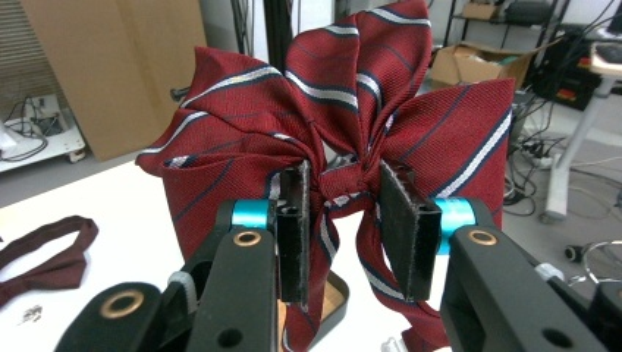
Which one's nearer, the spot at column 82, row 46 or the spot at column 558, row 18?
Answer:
spot at column 82, row 46
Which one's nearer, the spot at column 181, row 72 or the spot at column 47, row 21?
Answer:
spot at column 47, row 21
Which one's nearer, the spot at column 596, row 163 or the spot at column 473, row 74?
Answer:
spot at column 596, row 163
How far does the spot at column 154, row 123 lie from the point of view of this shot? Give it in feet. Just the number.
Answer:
6.0
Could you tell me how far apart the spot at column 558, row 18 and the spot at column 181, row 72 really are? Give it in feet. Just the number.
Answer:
8.1
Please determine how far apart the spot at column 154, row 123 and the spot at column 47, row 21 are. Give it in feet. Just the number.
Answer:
2.1
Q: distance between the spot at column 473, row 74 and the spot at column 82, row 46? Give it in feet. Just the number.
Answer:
7.3
